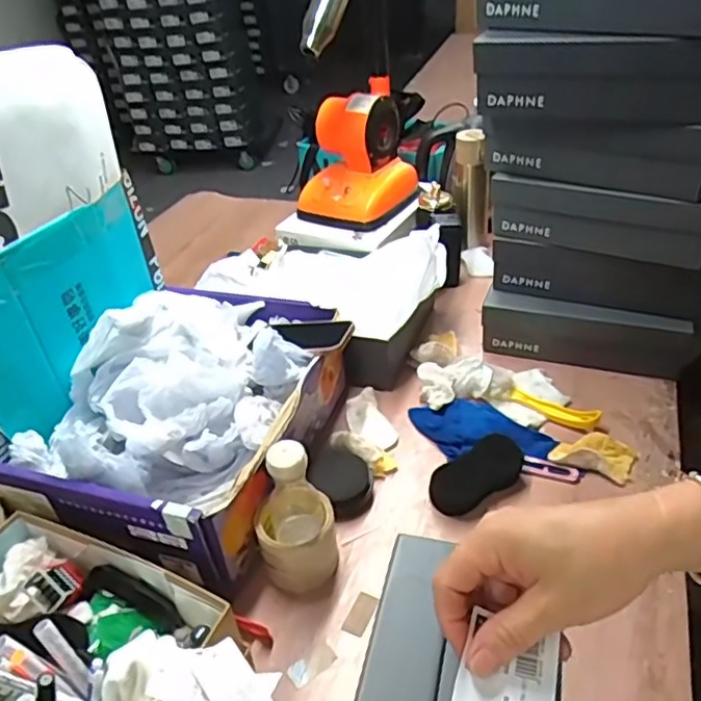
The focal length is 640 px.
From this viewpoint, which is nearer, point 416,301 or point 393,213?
point 416,301

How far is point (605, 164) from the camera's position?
81.0 centimetres

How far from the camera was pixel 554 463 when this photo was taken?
82.3cm

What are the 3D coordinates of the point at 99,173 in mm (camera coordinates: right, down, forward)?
(-313, -221, 799)

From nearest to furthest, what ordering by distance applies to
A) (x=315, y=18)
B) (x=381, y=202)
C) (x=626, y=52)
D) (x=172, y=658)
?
(x=172, y=658) < (x=626, y=52) < (x=315, y=18) < (x=381, y=202)

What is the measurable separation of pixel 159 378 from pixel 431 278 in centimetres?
42.3

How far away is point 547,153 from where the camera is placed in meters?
0.842

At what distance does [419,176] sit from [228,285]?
1.597 feet

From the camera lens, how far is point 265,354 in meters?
0.782

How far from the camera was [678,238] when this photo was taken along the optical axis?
2.669ft

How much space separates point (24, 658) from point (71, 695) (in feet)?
0.203

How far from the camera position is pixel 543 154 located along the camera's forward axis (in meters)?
0.847

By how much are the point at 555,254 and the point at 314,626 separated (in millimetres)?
594

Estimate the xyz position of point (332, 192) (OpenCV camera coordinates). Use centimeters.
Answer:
(-3.3, -28.5, 115.9)

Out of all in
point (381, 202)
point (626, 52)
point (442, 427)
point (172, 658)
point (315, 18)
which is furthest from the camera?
point (381, 202)

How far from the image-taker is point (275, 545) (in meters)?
0.685

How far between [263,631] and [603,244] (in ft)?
2.141

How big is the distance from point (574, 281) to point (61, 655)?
2.568ft

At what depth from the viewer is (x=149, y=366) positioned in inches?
30.02

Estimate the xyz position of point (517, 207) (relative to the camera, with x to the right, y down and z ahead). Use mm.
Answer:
(237, -203, 910)

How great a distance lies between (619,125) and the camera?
0.751 meters

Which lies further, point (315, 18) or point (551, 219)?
point (315, 18)

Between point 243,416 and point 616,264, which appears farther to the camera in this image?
point 616,264
